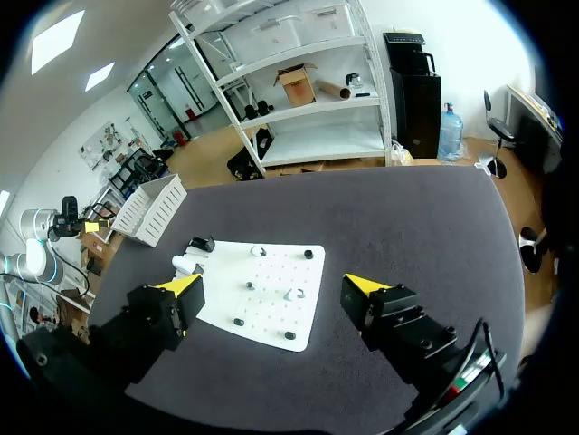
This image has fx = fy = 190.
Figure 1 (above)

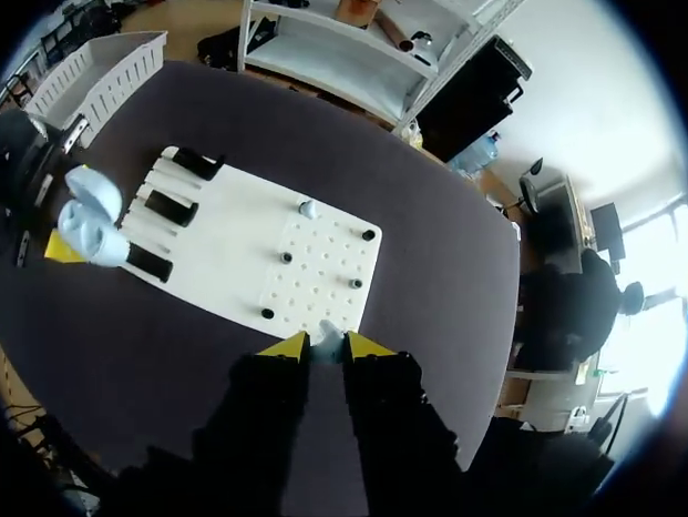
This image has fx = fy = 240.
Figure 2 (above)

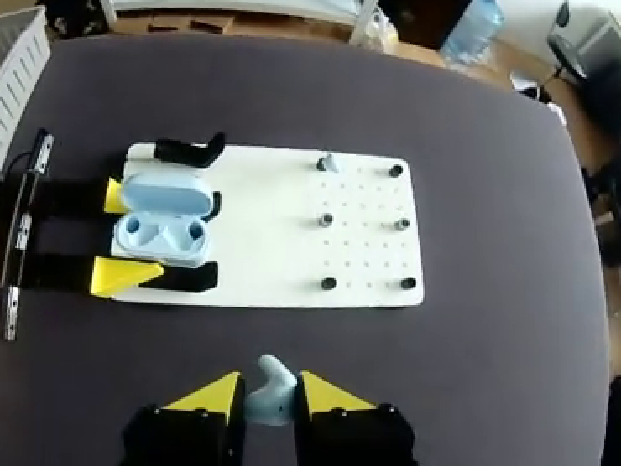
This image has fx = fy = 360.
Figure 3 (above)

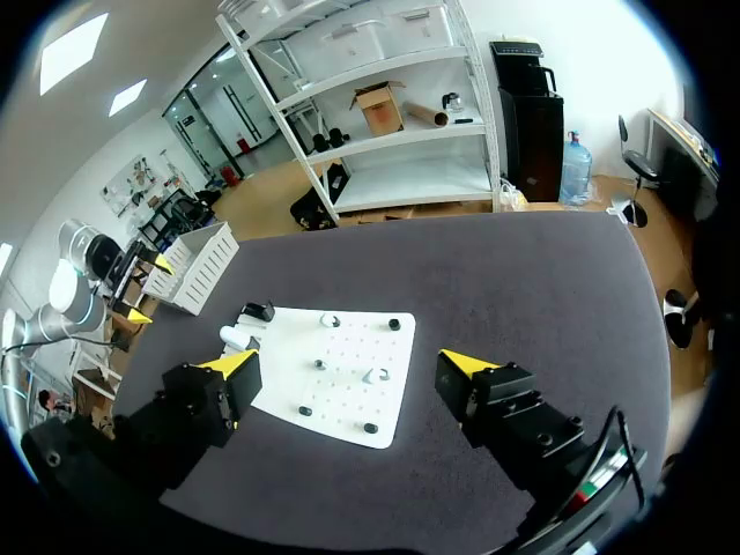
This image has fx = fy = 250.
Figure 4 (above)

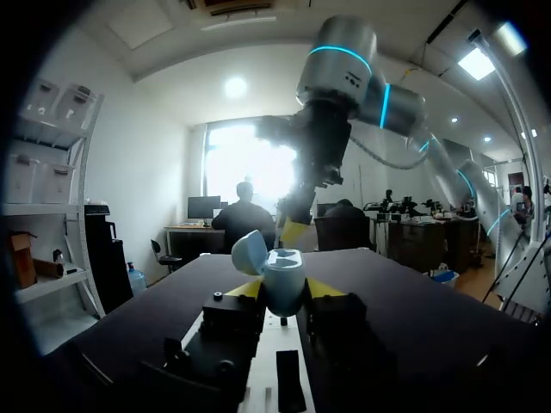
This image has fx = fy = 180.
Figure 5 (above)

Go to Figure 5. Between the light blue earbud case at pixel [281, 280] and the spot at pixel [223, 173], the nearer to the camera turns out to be the light blue earbud case at pixel [281, 280].
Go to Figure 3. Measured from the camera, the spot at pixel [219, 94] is 0.371 meters away.
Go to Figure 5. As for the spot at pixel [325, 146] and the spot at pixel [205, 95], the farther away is the spot at pixel [205, 95].
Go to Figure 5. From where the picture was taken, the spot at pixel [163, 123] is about 1.939 meters away.
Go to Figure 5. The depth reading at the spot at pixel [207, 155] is 2.856 meters.
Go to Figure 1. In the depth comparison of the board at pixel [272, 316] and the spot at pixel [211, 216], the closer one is the board at pixel [272, 316].
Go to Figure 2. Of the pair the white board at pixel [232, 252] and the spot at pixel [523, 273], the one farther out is the spot at pixel [523, 273].
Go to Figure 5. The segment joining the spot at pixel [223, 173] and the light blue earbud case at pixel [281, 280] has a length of 2.974 meters.
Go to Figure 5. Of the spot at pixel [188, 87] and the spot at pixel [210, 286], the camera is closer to the spot at pixel [210, 286].
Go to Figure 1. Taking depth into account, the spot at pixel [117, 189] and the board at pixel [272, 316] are 4.258 meters apart.
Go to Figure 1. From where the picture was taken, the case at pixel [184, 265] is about 0.308 meters away.
